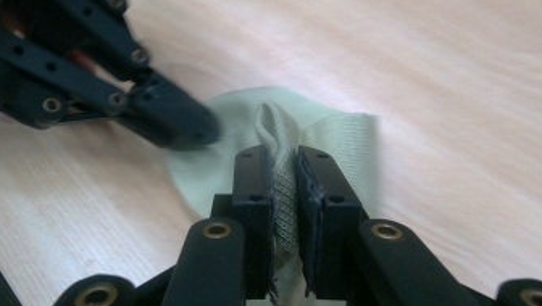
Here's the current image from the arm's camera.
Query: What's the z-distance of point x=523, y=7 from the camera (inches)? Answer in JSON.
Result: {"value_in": 8.3}
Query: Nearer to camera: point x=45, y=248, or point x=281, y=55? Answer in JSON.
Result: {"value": "point x=45, y=248"}
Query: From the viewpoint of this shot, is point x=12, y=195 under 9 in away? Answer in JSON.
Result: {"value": true}
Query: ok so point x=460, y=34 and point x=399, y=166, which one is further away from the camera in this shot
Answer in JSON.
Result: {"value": "point x=460, y=34"}
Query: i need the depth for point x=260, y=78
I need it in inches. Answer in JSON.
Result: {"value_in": 7.5}
